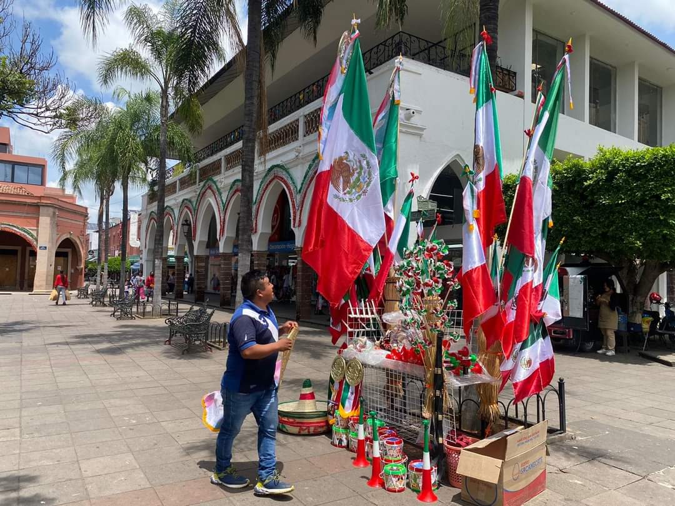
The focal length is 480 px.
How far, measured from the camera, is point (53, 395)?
656 cm

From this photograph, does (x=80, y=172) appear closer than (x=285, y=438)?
No

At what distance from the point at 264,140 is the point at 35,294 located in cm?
2742

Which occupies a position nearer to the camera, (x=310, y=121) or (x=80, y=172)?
(x=310, y=121)

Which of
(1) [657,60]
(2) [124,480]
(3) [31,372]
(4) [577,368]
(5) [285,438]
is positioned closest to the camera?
(2) [124,480]

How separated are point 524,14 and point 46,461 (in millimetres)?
15842

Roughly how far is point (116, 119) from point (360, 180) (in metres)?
16.9

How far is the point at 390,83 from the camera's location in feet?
20.5

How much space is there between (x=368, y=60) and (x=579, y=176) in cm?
704

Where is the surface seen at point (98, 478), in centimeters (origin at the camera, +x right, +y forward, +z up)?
(-200, 402, -189)

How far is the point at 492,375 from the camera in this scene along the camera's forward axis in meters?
4.73

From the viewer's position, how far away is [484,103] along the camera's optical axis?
16.2ft

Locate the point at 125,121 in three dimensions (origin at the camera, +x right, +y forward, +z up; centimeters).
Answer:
(-847, 1919, 527)

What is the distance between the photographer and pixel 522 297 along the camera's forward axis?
4574 millimetres

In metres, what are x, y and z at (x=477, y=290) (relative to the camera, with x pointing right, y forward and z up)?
(1.30, 4.43, -0.34)

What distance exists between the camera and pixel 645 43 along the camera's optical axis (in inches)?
709

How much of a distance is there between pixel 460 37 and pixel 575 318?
7197mm

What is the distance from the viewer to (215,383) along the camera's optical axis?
757 centimetres

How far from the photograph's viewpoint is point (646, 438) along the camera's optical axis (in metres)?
5.58

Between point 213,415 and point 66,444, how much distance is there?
1952mm

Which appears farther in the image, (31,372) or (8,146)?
(8,146)

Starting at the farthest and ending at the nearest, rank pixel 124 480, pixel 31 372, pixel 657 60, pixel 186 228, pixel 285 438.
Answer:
pixel 186 228 → pixel 657 60 → pixel 31 372 → pixel 285 438 → pixel 124 480

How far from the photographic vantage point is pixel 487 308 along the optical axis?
4414 mm
